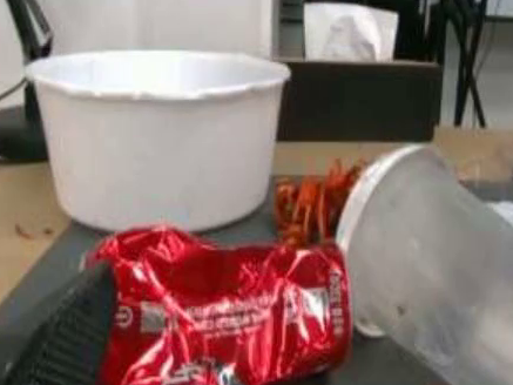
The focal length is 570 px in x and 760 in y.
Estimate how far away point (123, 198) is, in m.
0.433
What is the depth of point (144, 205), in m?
0.435
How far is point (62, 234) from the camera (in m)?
0.454
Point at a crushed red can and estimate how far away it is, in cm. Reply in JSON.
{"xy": [217, 324], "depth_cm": 28.2}
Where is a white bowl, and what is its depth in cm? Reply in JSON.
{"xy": [159, 134], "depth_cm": 41.4}
